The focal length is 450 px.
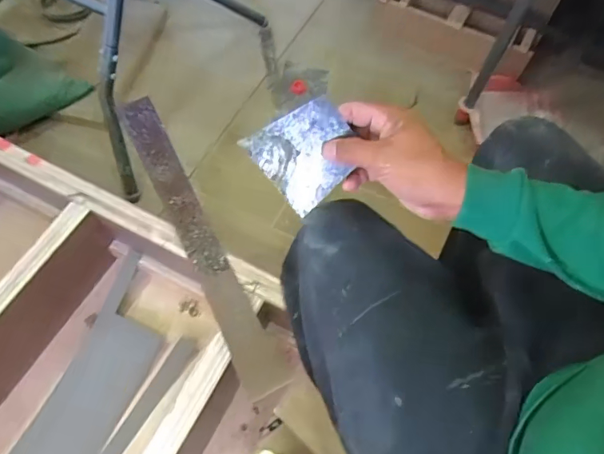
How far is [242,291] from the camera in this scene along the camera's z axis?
2.008 feet

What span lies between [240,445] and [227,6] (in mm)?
1032

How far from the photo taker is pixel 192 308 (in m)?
0.742

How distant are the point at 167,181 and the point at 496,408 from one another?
19.17 inches

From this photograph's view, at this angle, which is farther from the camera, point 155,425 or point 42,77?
point 42,77

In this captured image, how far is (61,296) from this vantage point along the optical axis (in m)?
0.746

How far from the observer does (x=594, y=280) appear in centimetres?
38.7

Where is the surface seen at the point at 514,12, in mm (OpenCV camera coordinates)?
(469, -473, 997)

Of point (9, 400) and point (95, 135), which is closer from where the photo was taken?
point (9, 400)

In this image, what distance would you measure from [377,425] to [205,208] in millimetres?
733

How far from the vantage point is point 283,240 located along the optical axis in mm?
1033

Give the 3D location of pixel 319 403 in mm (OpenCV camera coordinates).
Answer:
(20, 201, 517)

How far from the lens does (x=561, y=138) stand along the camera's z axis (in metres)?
0.563

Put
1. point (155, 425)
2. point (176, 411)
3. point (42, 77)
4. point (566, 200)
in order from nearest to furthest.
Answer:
point (566, 200) < point (176, 411) < point (155, 425) < point (42, 77)

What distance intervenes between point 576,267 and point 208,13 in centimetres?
113.3

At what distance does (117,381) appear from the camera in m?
0.781

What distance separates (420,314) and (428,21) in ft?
3.131

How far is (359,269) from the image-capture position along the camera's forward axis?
48.5 cm

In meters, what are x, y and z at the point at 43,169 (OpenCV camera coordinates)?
(-0.389, -0.086, 0.681)

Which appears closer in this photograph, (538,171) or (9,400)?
(538,171)

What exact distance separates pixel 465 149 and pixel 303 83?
467mm

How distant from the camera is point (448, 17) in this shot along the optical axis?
3.786ft

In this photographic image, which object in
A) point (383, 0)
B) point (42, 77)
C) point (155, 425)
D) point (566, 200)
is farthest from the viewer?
point (383, 0)
